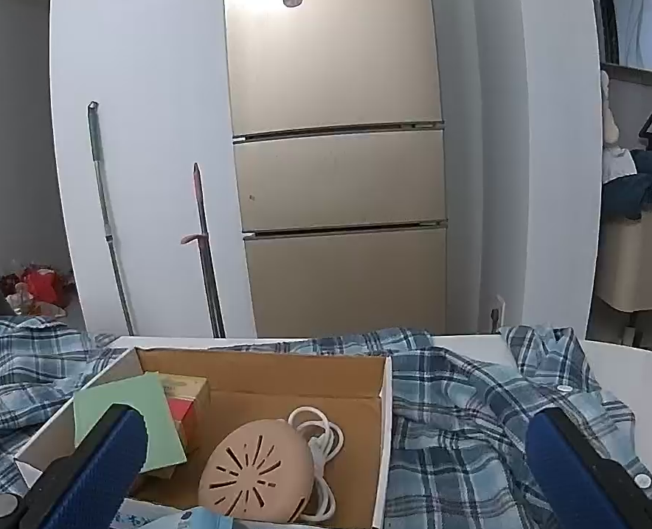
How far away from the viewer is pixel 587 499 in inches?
2.68

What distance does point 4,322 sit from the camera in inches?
18.69

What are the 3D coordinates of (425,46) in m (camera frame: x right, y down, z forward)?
(0.240, -0.531, 0.995)

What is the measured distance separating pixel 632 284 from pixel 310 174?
1.04 m

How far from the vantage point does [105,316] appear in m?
1.82

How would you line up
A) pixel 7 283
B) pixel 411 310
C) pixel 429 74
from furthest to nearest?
pixel 7 283, pixel 411 310, pixel 429 74

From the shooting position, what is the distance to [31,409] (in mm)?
333

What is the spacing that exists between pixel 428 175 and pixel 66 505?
109.6 cm

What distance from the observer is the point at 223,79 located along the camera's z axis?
60.14 inches

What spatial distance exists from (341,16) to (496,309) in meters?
1.06

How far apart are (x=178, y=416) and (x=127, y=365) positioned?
0.414 ft

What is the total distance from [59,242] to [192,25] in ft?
8.54

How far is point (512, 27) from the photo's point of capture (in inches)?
43.36

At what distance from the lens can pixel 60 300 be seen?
271.2 centimetres

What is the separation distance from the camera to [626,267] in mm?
1186

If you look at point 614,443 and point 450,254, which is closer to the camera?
point 614,443

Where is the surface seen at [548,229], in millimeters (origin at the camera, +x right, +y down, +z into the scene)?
(632, -103, 1182)

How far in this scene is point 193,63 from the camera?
1.51 m

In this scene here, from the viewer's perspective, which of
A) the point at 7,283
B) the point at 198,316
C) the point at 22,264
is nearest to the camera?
the point at 198,316

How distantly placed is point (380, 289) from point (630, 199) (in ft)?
2.58

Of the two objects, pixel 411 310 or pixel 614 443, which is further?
pixel 411 310

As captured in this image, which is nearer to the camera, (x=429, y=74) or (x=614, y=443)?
(x=614, y=443)

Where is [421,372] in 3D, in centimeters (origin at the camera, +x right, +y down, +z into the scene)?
(8.5, 9.6, 39.0)
